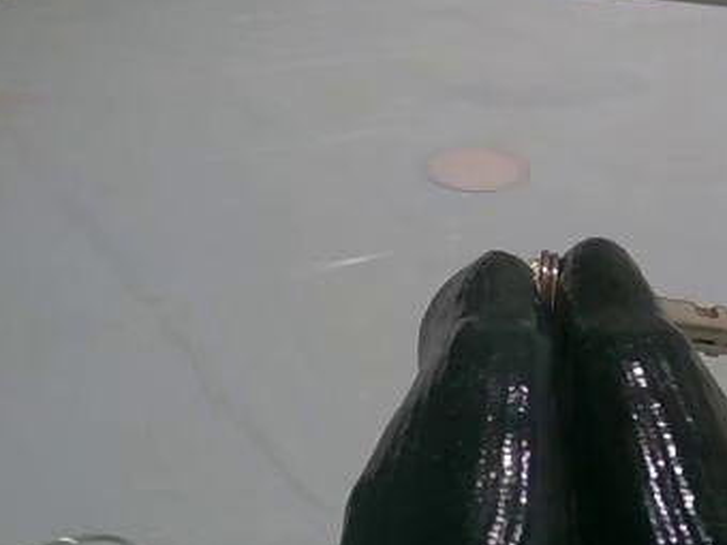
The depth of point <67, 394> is 10.2 in.
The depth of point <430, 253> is 12.9 in.
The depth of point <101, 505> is 8.7 in.
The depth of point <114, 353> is 10.8 in.
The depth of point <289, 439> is 9.5 in.
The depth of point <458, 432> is 2.6 in.
